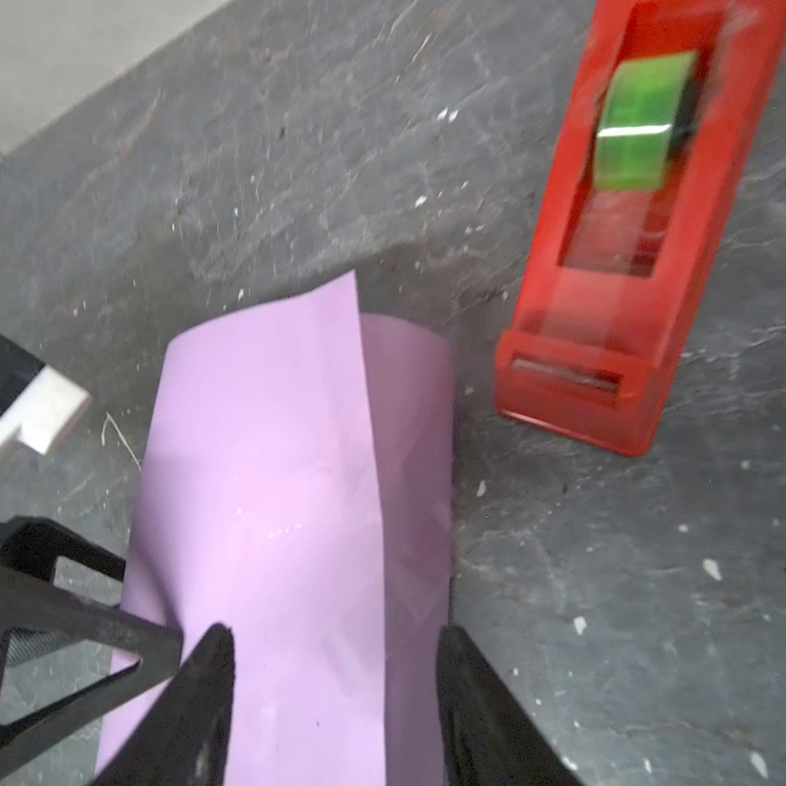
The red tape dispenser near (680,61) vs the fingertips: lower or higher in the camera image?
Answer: Higher.
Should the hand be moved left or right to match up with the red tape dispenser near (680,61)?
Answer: Right.
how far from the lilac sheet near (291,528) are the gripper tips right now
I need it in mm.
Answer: 68 millimeters.
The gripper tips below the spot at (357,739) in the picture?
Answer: No.
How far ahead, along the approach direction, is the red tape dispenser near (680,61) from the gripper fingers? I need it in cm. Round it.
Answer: 10 centimeters.
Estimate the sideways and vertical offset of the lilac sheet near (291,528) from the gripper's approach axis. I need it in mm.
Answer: Left: 15 millimeters, down: 25 millimeters.
